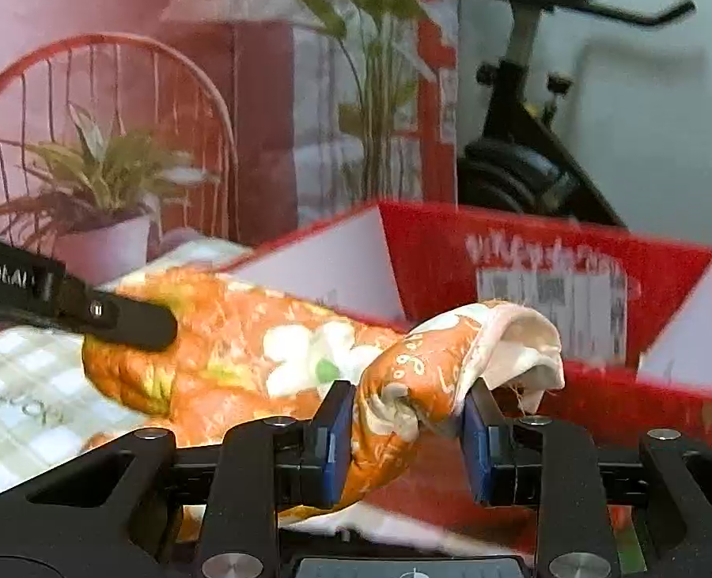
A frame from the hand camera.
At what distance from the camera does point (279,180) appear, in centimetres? 92.8
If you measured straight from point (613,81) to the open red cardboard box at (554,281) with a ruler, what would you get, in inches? 40.5
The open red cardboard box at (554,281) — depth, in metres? 0.467
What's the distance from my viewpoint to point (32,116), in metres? 0.632
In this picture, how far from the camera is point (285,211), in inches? 37.5
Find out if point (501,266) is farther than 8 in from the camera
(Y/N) Y.
